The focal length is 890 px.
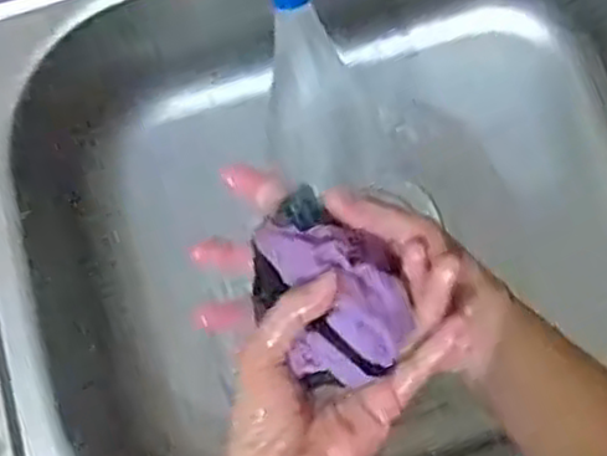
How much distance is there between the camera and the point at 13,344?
0.549 meters

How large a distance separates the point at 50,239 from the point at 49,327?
0.060 metres

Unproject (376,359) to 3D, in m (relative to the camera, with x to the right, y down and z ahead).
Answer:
(0.036, 0.064, 0.431)

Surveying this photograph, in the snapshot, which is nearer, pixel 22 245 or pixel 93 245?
pixel 22 245

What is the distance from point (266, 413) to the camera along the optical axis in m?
0.432

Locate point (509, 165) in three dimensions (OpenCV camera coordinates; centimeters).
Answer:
(15.8, -4.7, 67.2)

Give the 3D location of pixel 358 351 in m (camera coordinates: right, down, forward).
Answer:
(0.027, 0.059, 0.429)

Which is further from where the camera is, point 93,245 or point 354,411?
point 93,245

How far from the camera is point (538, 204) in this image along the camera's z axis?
2.180ft

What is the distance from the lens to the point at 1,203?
1.869ft

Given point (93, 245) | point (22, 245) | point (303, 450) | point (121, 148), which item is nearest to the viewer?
point (303, 450)

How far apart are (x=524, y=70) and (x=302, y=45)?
0.288m

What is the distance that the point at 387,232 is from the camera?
18.16 inches

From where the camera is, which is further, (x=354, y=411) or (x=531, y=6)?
(x=531, y=6)

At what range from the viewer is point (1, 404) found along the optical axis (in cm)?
53.6

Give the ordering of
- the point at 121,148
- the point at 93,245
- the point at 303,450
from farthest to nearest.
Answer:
the point at 121,148 → the point at 93,245 → the point at 303,450

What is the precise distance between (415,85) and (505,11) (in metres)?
0.087

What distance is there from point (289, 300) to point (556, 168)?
30.5cm

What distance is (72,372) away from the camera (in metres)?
0.569

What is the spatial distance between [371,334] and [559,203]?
0.928 feet

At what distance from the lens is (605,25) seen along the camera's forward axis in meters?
0.611

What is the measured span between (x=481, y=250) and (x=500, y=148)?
0.079m

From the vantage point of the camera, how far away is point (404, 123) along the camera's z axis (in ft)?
2.245
